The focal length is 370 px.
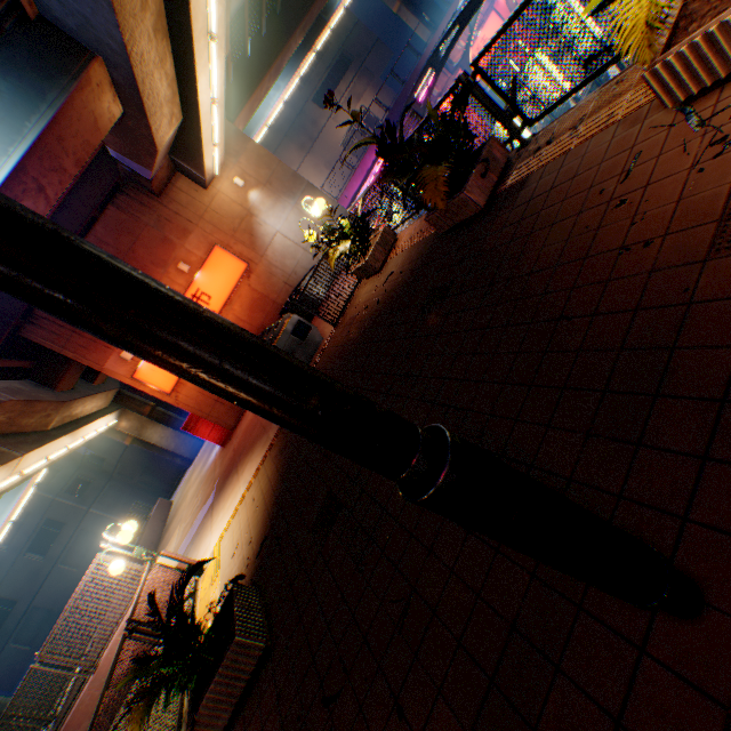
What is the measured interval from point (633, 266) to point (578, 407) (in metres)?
1.09

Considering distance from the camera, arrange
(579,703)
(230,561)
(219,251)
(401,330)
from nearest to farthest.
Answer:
1. (579,703)
2. (401,330)
3. (230,561)
4. (219,251)

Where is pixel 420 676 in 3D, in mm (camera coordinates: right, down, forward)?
(354, 1991, 2338)

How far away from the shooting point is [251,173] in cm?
1692

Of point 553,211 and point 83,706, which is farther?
point 83,706

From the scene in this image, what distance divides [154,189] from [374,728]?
711 inches

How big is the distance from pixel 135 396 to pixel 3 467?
635 inches

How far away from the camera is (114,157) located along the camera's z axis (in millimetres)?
13656

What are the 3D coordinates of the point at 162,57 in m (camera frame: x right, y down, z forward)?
(-5.01, -7.60, 9.02)

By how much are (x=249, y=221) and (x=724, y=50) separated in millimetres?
17059

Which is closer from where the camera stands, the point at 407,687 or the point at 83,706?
the point at 407,687

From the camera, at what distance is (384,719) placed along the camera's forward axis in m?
2.41

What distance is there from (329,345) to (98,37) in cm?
817

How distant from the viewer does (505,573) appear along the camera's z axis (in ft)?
7.23

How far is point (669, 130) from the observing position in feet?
9.50

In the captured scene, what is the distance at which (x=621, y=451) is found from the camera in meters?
1.99

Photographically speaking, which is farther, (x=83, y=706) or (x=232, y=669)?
(x=83, y=706)

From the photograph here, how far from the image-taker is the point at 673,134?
285cm

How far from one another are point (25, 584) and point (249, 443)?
129 ft

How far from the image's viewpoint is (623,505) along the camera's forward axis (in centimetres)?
185

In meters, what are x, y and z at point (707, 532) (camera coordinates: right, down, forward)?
(1.44, 0.70, 1.54)

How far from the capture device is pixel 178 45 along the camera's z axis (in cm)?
896

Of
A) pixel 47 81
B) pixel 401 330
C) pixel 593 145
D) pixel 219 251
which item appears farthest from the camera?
pixel 219 251
